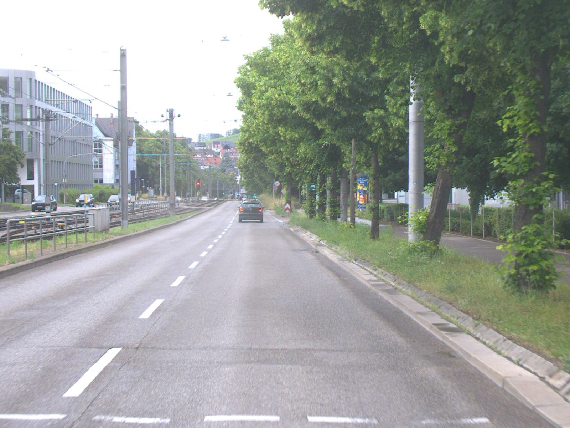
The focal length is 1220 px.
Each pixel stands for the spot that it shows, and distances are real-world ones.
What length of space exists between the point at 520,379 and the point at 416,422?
5.93 ft

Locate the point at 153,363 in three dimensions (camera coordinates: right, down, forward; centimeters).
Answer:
(-120, 135, 1111)

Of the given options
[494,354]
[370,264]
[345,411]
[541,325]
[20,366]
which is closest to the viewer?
[345,411]

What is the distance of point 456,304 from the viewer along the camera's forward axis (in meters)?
15.7

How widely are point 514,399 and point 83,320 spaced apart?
700 cm

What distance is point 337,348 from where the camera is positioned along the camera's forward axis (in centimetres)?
1248

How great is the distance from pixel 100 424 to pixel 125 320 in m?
6.87

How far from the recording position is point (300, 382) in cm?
1006

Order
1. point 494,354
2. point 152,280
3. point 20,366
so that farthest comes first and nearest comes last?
point 152,280 > point 494,354 > point 20,366

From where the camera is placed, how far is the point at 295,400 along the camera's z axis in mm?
9231

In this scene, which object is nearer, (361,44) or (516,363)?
(516,363)

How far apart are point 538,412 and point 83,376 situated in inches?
149

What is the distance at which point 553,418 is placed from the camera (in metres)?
8.54

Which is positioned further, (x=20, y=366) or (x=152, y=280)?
(x=152, y=280)

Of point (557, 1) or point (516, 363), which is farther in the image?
point (557, 1)

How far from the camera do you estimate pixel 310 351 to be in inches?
476

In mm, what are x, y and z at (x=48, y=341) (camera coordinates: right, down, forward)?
(-2477, 1329, 12749)

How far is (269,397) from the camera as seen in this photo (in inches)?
367

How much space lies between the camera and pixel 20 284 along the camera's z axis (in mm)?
21093

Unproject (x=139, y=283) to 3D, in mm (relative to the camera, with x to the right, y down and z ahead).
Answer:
(-2552, 1203, 21338)

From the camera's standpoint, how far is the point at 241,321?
14941mm

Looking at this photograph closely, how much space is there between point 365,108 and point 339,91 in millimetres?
1028

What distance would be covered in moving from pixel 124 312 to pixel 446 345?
4726 mm
